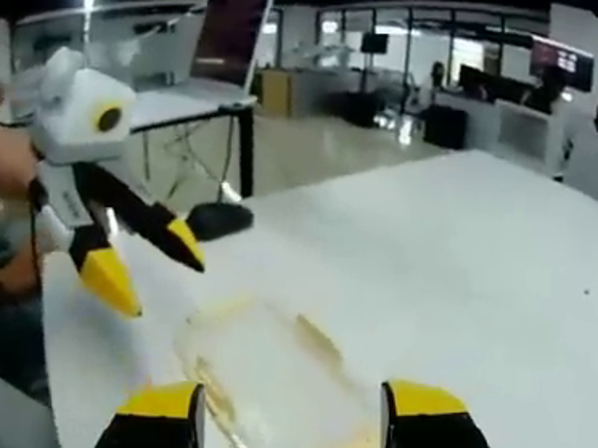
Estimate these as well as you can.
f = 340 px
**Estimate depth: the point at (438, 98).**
Around 409.5 centimetres.

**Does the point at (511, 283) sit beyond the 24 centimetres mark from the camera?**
Yes

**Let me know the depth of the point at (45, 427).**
Estimated at 17.9 centimetres.

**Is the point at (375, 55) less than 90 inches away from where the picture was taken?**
No

